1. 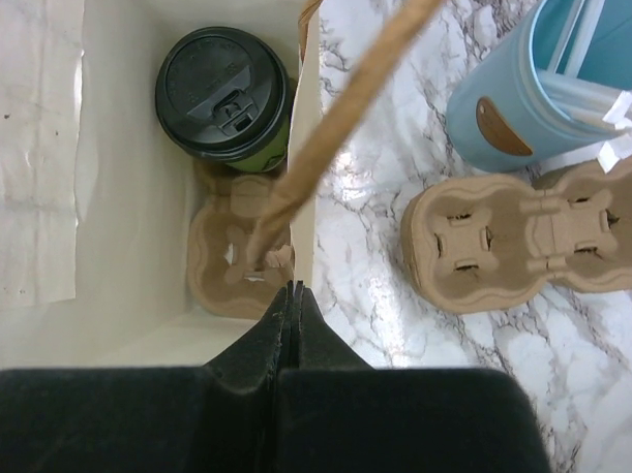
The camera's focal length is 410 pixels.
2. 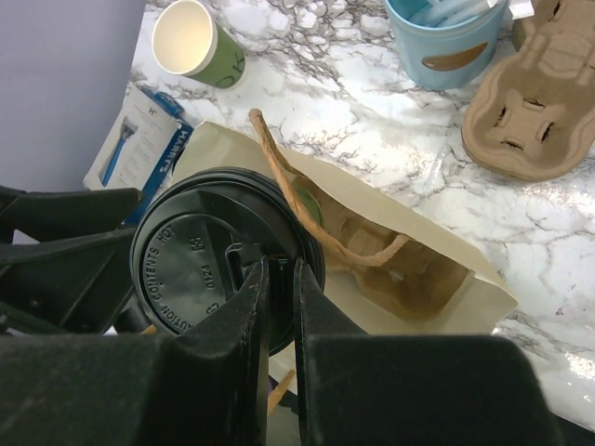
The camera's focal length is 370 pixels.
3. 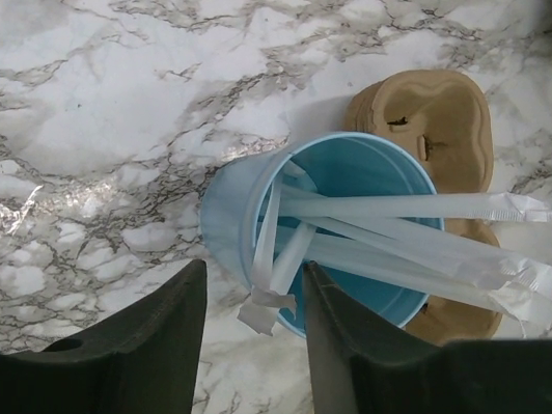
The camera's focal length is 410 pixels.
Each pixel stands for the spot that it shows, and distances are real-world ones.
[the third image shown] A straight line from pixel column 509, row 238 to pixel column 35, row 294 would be 44.7 centimetres long.
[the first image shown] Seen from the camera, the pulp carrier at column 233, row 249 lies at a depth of 37.2 centimetres.
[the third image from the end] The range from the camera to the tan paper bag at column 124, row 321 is 26.9 centimetres.
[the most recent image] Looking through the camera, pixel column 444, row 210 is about 19.8 centimetres away.
